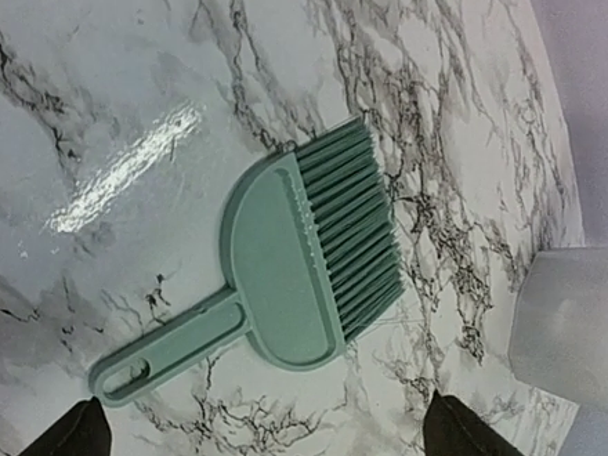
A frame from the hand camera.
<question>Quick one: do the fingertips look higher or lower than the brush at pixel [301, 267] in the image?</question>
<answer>lower</answer>
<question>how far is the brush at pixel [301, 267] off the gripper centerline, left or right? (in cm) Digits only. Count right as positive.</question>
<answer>2</answer>
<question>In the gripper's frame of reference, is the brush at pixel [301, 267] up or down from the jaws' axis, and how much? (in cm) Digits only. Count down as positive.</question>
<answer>5</answer>
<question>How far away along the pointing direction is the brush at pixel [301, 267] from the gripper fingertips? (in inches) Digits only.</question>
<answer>6</answer>
